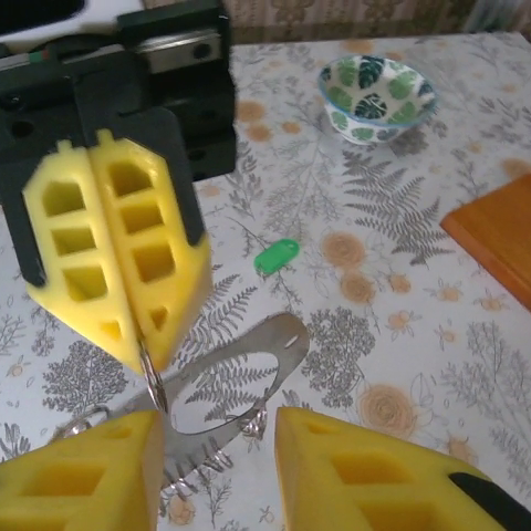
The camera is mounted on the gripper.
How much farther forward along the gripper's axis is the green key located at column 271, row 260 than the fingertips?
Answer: 28.3 centimetres.
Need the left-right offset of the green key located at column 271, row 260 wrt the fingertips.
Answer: Right: 5.2 centimetres.
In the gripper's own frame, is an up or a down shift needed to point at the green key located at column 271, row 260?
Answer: Down.
